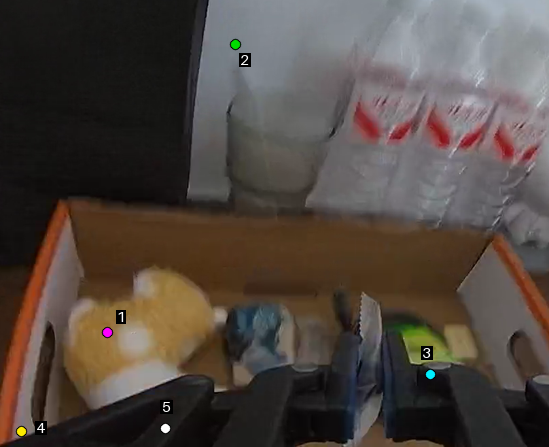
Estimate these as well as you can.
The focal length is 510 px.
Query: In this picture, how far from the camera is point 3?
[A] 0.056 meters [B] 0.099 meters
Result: [B]
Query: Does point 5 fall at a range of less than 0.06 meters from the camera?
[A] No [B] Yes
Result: [A]
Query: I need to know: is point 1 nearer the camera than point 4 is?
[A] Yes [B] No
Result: [B]
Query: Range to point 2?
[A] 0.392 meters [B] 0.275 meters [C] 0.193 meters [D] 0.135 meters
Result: [A]
